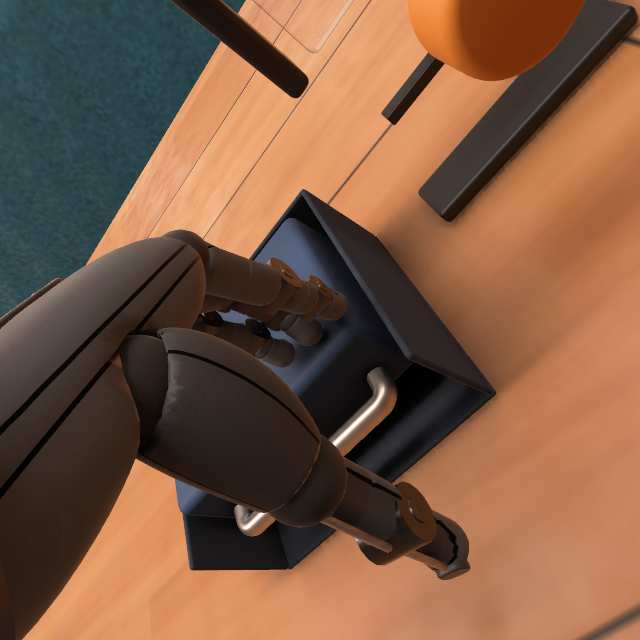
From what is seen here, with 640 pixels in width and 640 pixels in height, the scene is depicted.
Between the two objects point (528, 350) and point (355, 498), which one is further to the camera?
point (528, 350)

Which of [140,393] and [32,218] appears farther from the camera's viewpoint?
[32,218]

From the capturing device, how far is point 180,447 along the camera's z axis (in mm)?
78

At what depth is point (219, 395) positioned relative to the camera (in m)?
0.079

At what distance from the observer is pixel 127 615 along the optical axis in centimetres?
36.8

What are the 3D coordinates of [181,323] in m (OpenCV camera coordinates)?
(-0.028, 0.001, 0.096)

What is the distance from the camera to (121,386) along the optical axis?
0.072 m

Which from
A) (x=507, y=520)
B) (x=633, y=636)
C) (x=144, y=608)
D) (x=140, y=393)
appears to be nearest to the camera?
(x=140, y=393)

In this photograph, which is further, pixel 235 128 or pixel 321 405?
pixel 235 128

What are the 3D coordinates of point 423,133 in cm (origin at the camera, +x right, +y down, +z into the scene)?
(6.4, -11.6, 29.8)

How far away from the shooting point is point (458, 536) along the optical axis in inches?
4.65

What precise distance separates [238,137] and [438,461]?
1.358 feet

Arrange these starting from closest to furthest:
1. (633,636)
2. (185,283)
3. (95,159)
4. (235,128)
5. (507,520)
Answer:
1. (185,283)
2. (633,636)
3. (507,520)
4. (235,128)
5. (95,159)

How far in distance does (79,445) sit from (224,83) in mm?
626

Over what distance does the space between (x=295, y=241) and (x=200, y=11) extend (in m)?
0.099

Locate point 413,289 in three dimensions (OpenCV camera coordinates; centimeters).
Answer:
(4.9, -1.6, 25.2)

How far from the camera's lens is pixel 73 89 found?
1332mm

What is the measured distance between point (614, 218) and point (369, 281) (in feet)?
0.336

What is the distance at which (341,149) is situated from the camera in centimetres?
36.0

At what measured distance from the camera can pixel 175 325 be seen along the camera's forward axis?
0.305 feet

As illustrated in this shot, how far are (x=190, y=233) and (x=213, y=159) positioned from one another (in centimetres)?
45.9

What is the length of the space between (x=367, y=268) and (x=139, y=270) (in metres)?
0.139

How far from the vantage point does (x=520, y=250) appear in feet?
0.732
